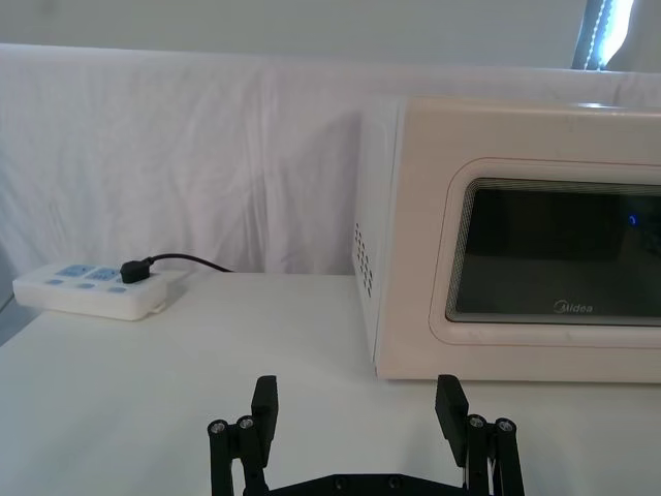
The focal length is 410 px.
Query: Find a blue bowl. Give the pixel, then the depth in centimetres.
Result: I don't see any blue bowl in this image.
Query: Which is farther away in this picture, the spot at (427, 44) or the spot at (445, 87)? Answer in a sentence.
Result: Measured from the camera, the farther of the spot at (427, 44) and the spot at (445, 87) is the spot at (427, 44).
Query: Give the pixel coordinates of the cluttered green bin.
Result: I can't tell, because I don't see any cluttered green bin.
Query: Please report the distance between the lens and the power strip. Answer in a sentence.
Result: The distance between the lens and the power strip is 46.7 cm.
